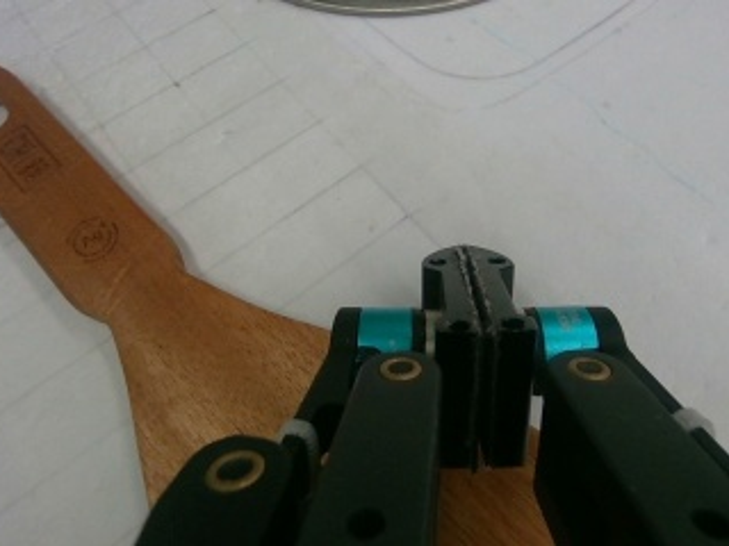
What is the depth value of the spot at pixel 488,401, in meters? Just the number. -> 0.072
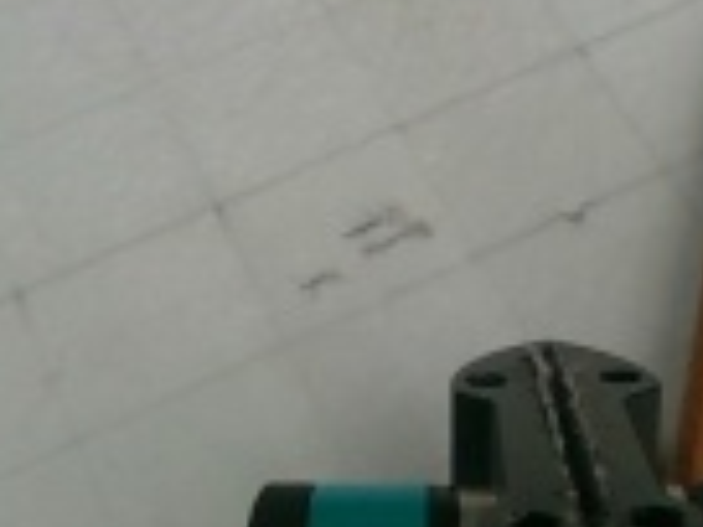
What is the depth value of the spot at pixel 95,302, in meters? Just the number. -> 0.126
